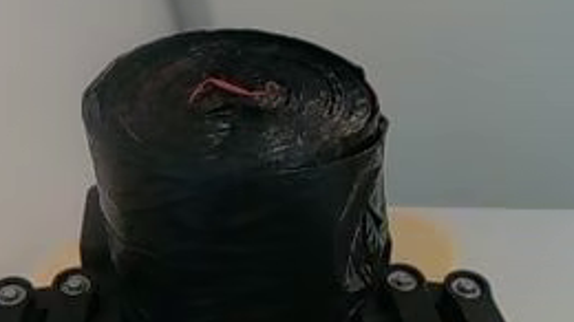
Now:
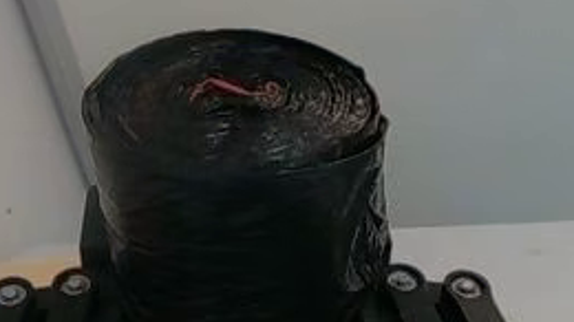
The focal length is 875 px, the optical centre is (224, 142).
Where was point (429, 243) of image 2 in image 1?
[546, 225]
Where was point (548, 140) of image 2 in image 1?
out of view
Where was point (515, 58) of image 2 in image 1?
out of view
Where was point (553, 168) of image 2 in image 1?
out of view
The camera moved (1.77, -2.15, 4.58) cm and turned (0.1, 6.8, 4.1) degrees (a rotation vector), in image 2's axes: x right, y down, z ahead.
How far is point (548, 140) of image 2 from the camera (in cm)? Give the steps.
Same point in image 1: out of view, so can't triangulate
Depth ≈ 68.1 cm
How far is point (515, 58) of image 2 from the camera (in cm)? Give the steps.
Same point in image 1: out of view, so can't triangulate
Depth ≈ 65.3 cm
